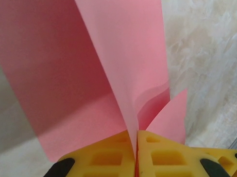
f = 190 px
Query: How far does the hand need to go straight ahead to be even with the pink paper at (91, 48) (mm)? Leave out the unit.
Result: 21
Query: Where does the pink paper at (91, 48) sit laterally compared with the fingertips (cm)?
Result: 2.3 to the left
